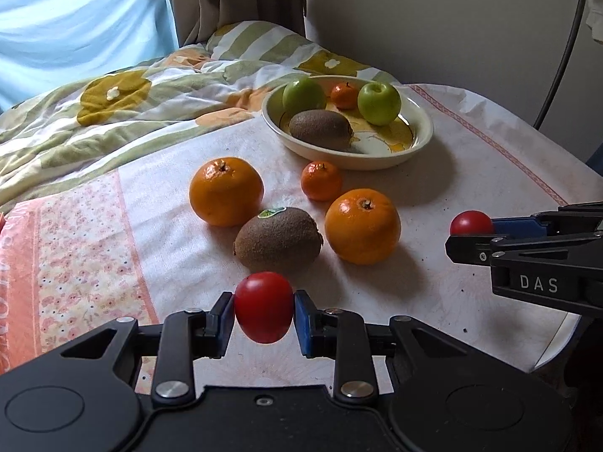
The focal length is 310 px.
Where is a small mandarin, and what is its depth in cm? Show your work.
Position in the image: (321, 181)
Edges: (300, 180), (342, 183)
Size in the image = √((342 − 300)² + (183 − 180)²) = 42 px
Real size ≈ 3.8 cm
Depth = focal length × real size ÷ size in the image = 310 × 3.8 ÷ 42 = 28.0 cm
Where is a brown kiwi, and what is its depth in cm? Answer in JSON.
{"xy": [278, 238], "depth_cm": 21.3}
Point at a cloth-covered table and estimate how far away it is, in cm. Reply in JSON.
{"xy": [459, 172], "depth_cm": 30.5}
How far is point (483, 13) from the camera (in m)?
0.567
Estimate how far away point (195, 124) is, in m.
0.698
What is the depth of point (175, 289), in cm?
23.2
